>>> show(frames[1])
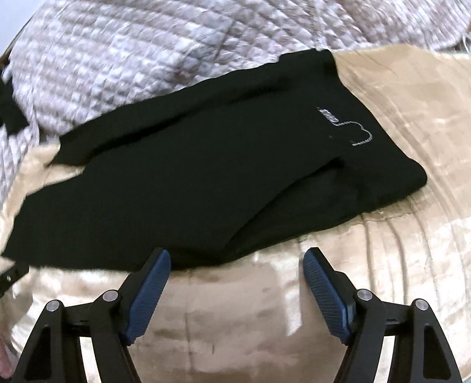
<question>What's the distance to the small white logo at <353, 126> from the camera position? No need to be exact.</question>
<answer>16 cm.</answer>
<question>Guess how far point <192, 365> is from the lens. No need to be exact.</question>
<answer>9 cm.</answer>
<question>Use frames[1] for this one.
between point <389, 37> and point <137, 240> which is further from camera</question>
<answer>Point <389, 37>.</answer>
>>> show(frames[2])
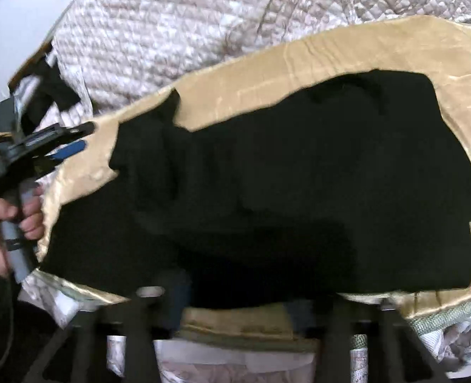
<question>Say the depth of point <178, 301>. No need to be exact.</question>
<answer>7 cm.</answer>
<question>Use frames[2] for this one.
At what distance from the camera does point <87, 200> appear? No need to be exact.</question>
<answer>33 cm.</answer>
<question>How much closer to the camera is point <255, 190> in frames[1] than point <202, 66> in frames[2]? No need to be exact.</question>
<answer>31 cm.</answer>
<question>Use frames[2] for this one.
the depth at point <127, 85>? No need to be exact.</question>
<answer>51 cm.</answer>
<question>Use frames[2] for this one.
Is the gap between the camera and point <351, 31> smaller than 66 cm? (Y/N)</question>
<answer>Y.</answer>
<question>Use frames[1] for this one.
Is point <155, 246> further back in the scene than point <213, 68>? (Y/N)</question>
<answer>N.</answer>
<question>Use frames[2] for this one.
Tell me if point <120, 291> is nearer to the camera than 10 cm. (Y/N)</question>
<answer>N.</answer>
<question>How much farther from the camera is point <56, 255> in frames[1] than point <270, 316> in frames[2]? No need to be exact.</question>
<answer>5 cm.</answer>
